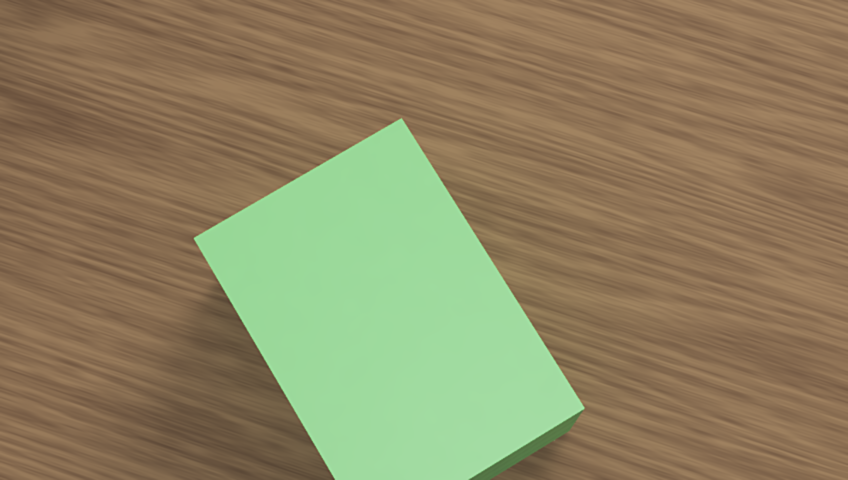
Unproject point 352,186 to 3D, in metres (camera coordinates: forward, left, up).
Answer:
(0.338, 0.015, 0.011)

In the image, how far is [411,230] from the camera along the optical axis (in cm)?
33.5

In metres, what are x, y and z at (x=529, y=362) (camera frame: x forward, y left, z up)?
(0.329, -0.022, -0.025)

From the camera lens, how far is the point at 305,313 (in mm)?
331

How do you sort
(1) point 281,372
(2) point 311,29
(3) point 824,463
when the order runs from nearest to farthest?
(1) point 281,372 → (3) point 824,463 → (2) point 311,29

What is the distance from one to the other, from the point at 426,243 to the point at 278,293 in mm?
33

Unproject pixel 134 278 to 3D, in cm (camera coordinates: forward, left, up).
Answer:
(37.3, 6.8, -0.9)

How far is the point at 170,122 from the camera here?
382mm

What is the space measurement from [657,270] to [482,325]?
0.061 metres

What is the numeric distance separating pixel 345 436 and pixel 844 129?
5.76 inches

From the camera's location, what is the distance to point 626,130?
38.1cm

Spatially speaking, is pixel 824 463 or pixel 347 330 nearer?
pixel 347 330

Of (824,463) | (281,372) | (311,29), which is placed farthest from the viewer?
(311,29)

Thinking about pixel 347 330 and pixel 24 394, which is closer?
pixel 347 330

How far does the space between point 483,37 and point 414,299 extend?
3.34 inches

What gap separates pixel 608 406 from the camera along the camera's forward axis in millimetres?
365

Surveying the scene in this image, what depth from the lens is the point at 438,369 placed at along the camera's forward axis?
32.8 centimetres

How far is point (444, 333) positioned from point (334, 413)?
0.028 meters

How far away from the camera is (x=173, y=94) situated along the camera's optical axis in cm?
38.4

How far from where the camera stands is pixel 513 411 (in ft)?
1.070

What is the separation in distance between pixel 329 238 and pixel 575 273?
2.67 inches

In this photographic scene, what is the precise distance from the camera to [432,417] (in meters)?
0.326
